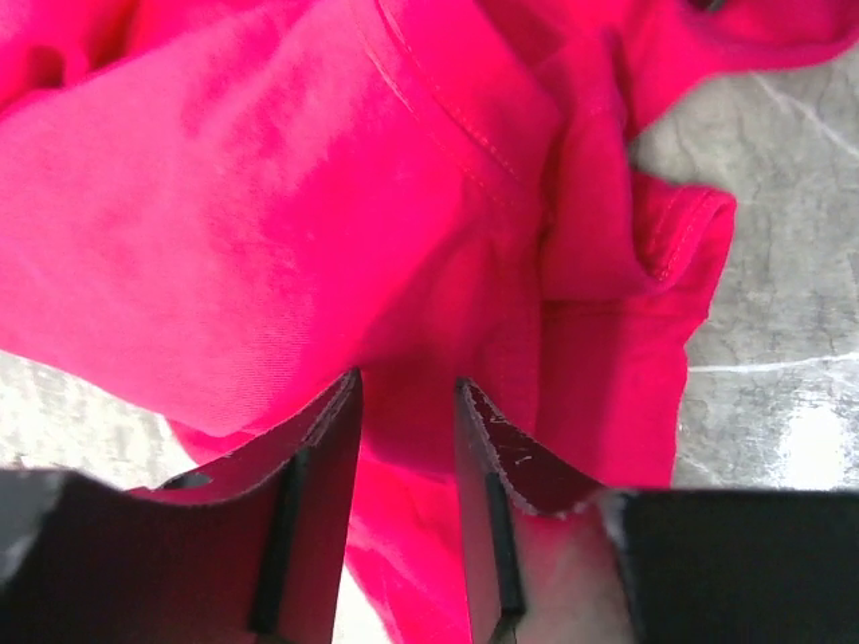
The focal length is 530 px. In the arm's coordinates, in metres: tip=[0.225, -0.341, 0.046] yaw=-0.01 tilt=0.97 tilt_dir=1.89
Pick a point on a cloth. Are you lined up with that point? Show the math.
Cloth: pixel (266, 197)
Spot straight below the gripper: (406, 387)
Offset right in the picture ≈ -0.027 m
Offset up in the picture ≈ 0.050 m
Picture right, in the arm's axes = (cos(yaw), sin(yaw)) = (cos(-0.01), sin(-0.01)) = (1.000, -0.010)
Picture up, in the arm's axes = (-sin(yaw), cos(yaw)) = (0.010, 1.000)
Move = offset right · picture right + offset up · picture up = -0.027 · (1.000, -0.010) + 0.050 · (0.010, 1.000) = (-0.026, 0.050) m
New position = tip + move = (0.225, -0.341) + (-0.026, 0.050) = (0.199, -0.291) m
Distance to move = √((-0.026)² + 0.050²) = 0.056 m
Lined up (within 0.02 m)? 0.056 ≥ 0.02, so no
